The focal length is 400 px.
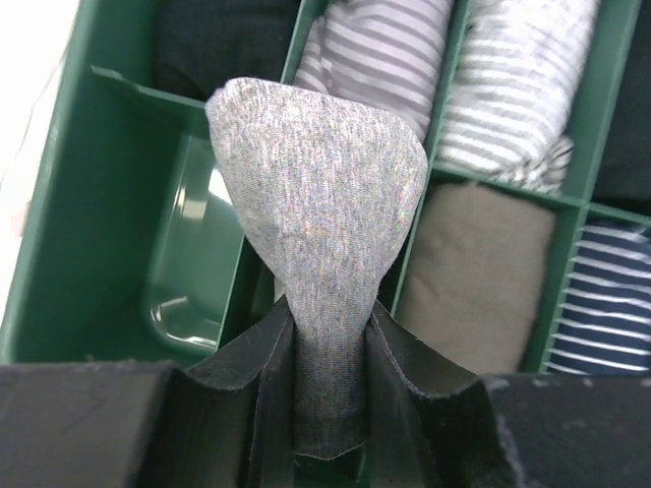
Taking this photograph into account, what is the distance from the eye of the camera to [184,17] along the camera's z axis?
0.142 meters

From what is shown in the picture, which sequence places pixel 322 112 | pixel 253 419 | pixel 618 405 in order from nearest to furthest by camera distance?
pixel 618 405, pixel 253 419, pixel 322 112

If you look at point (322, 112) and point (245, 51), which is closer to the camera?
point (322, 112)

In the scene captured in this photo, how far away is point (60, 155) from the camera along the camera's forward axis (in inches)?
4.77

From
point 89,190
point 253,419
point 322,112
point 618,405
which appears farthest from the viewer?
point 89,190

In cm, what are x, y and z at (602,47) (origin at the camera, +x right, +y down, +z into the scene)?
(10.1, -7.6, 14.8)

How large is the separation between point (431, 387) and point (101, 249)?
0.457 ft

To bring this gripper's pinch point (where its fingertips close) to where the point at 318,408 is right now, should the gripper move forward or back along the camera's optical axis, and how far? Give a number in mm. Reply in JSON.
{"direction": "back", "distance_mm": 43}

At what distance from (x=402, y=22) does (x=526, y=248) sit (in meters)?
0.095

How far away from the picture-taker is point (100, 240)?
5.93 inches

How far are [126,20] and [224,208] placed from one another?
91 mm

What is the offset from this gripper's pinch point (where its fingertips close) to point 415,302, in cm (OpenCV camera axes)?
(3.3, 0.2, 0.5)

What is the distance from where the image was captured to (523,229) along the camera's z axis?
0.146 meters

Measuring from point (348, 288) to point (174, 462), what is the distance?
70mm

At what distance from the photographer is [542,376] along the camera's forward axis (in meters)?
0.033

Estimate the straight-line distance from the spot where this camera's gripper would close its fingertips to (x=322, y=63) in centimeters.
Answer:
8.8

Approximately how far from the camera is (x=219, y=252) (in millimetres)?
205

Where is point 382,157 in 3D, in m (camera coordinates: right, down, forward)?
(0.014, -0.026, 0.111)

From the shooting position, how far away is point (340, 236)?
10.5 cm

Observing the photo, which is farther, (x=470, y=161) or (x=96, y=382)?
(x=470, y=161)

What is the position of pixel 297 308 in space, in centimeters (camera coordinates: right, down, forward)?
(-1.0, 1.6, 10.7)

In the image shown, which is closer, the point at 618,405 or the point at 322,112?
the point at 618,405

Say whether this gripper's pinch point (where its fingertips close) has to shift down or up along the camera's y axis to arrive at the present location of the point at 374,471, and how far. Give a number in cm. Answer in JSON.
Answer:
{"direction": "down", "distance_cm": 3.7}

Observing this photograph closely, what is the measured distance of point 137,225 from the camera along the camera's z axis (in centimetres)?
17.8

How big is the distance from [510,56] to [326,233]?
104 millimetres

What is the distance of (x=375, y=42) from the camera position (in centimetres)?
14.7

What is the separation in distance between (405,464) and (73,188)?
13.0cm
